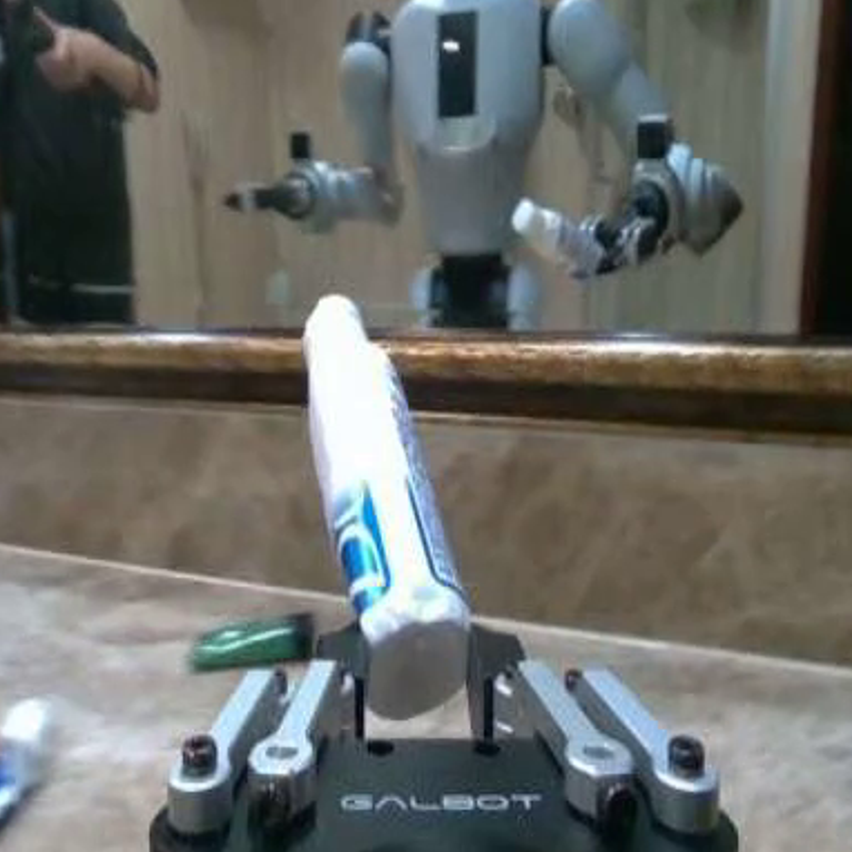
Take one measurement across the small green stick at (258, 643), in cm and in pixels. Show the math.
True span ≈ 9.8 cm
Edge pixels: (190, 653), (314, 636)
Span in the image = √((314 − 190)² + (653 − 636)²) = 125 px
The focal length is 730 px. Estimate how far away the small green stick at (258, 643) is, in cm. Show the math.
Depth = focal length × true span ÷ span in the image = 730 × 9.8 ÷ 125 = 57.2 cm
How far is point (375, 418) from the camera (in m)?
0.250
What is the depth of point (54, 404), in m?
0.709
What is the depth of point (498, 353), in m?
0.540
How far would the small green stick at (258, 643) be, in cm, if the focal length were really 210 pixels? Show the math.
Depth = focal length × true span ÷ span in the image = 210 × 9.8 ÷ 125 = 16.5 cm
